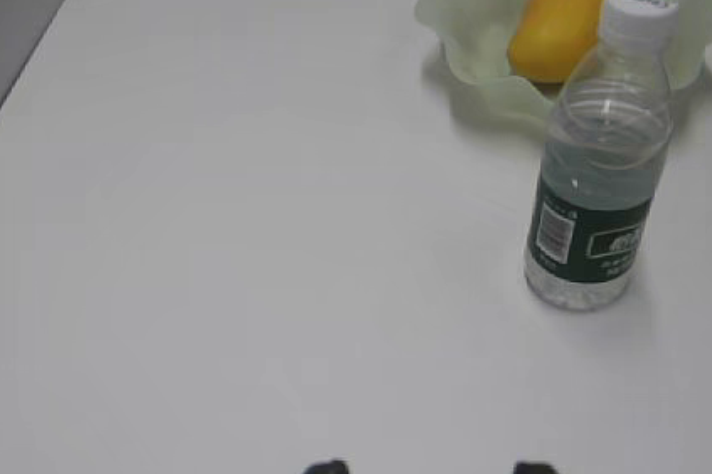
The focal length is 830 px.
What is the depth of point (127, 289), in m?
0.465
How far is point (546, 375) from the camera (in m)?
0.427
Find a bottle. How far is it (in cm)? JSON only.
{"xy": [608, 128], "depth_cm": 37.3}
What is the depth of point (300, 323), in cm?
44.9
